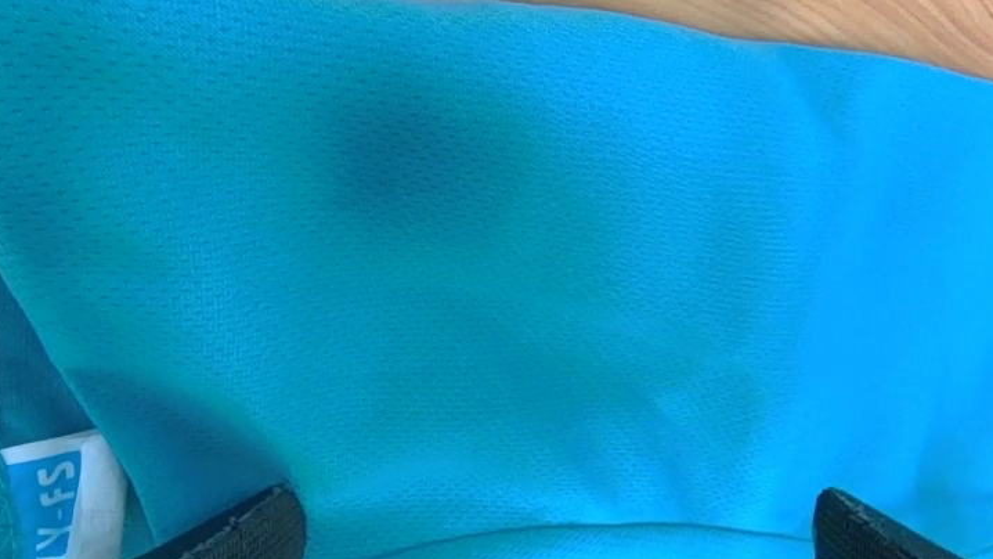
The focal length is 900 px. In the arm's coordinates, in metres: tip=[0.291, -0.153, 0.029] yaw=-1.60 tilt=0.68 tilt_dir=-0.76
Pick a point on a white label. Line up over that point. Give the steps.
White label: at (65, 512)
Going straight down, the gripper lands at: (496, 458)
Gap right in the image ≈ -0.070 m
Gap up in the image ≈ 0.008 m (measured in the arm's xy plane; from this camera angle, the point appears below the landing spot)
Image right, in the arm's axes = (cos(yaw), sin(yaw)) = (cos(-1.60), sin(-1.60)) = (-0.029, -1.000)
Image up, in the arm's axes = (-sin(yaw), cos(yaw)) = (1.000, -0.029)
Move = gap right × image right + gap up × image up = -0.070 × (-0.029, -1.000) + 0.008 × (1.000, -0.029) = (0.010, 0.070) m
New position = tip + move = (0.291, -0.153) + (0.010, 0.070) = (0.301, -0.083) m
Length of the move = √(0.010² + 0.070²) = 0.071 m
Lined up before moving (within 0.02 m)? 0.071 ≥ 0.02, so no
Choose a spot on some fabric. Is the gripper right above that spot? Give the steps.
Fabric: at (531, 305)
Going straight down, the gripper lands at: (496, 458)
Gap right in the image ≈ 0.007 m
Gap up in the image ≈ 0.028 m
Image right, in the arm's axes = (cos(yaw), sin(yaw)) = (cos(-1.60), sin(-1.60)) = (-0.029, -1.000)
Image up, in the arm's axes = (-sin(yaw), cos(yaw)) = (1.000, -0.029)
Move = gap right × image right + gap up × image up = 0.007 × (-0.029, -1.000) + 0.028 × (1.000, -0.029) = (0.028, -0.008) m
New position = tip + move = (0.291, -0.153) + (0.028, -0.008) = (0.319, -0.161) m
Length of the move = √(0.028² + (-0.008)²) = 0.029 m
Lined up (within 0.02 m)? 0.029 ≥ 0.02, so no
